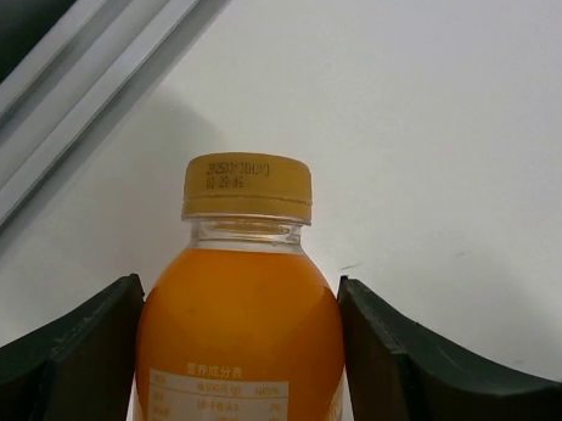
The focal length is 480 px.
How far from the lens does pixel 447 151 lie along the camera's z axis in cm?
24.7

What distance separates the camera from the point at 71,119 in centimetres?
21.5

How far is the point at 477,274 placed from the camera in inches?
10.05

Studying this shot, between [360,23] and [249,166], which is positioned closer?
[249,166]

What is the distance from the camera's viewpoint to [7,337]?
19.8 centimetres

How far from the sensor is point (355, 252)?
0.237 metres

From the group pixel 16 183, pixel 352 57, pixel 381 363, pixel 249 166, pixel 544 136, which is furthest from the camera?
pixel 544 136

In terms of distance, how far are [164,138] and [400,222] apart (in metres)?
0.122

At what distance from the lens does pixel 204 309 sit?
11.4 cm

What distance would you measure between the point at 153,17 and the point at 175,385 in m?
0.182

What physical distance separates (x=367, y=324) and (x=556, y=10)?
23.9cm

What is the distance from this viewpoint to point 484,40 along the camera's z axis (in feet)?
0.821

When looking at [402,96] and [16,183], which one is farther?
[402,96]

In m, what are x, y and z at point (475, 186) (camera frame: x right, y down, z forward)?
(0.101, -0.012, 0.252)

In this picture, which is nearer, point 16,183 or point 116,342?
point 116,342

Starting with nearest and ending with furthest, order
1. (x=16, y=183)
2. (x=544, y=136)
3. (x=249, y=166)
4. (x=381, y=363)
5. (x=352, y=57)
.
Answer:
(x=381, y=363) → (x=249, y=166) → (x=16, y=183) → (x=352, y=57) → (x=544, y=136)

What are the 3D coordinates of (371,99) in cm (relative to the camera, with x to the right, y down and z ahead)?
(4.4, -5.4, 23.6)

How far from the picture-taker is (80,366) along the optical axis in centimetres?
9.3

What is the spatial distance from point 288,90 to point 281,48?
0.020 m

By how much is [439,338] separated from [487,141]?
0.187 m

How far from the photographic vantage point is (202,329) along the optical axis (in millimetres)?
112

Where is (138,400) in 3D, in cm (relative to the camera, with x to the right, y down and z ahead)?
(-3.8, 5.0, 12.2)

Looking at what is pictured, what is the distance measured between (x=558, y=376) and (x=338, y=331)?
0.211m
